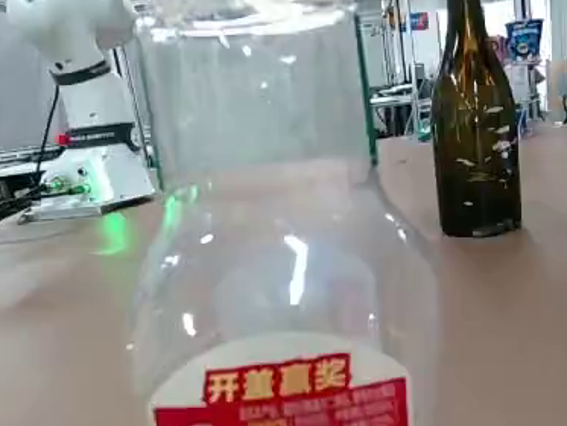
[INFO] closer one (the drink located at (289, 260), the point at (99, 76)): the drink located at (289, 260)
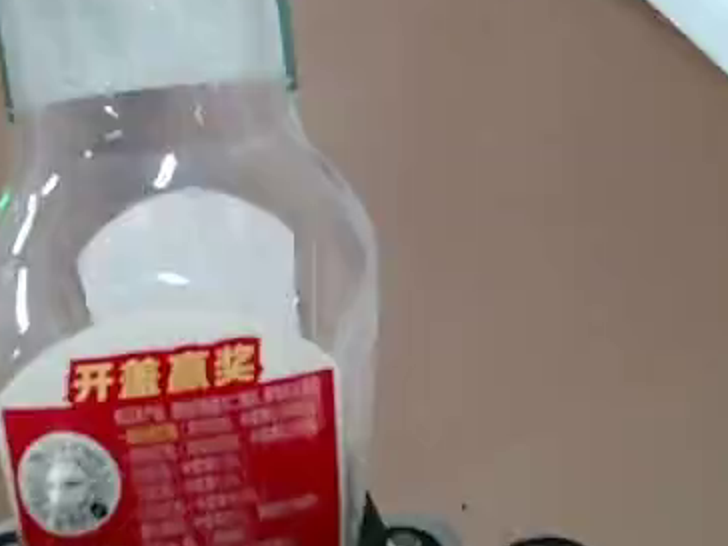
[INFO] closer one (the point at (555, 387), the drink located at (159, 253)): the drink located at (159, 253)
